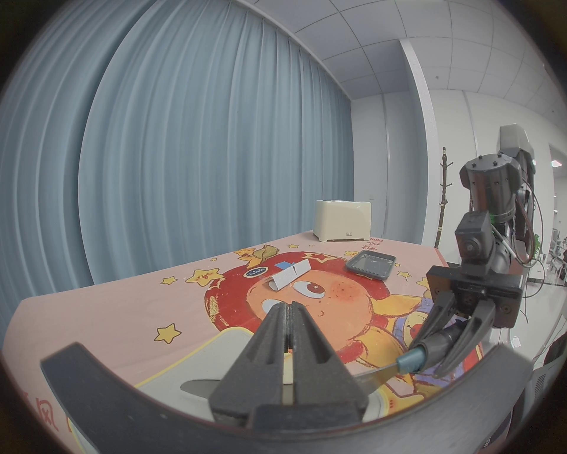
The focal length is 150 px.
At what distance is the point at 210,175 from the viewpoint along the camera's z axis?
82.4 cm

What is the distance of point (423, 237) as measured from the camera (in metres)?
1.750

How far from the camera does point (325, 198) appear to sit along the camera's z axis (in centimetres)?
184.4

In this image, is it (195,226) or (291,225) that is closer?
(195,226)

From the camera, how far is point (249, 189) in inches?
41.30

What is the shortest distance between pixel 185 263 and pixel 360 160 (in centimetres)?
291.2

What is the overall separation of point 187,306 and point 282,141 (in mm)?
1306

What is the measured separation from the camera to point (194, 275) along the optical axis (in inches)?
12.37

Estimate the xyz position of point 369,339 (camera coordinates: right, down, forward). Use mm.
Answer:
(112, 146, 154)

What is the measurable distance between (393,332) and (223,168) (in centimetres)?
101.7

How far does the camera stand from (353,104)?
2266 mm

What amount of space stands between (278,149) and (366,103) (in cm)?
247.7

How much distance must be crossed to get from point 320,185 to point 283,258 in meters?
1.471

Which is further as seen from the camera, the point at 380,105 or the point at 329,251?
the point at 380,105

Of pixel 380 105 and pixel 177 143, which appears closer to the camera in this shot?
pixel 177 143

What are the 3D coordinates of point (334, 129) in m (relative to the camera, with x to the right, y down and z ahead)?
(0.724, -1.354, 1.851)

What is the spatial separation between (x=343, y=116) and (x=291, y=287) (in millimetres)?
2801

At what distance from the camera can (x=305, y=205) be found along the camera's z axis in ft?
5.138

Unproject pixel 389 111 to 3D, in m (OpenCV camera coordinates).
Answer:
(1.849, -1.994, 1.926)

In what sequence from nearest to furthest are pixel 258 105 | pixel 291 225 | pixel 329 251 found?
pixel 329 251, pixel 258 105, pixel 291 225

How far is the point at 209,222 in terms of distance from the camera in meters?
0.871

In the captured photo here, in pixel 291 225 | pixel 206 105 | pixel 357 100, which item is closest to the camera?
pixel 206 105

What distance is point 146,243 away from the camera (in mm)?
635
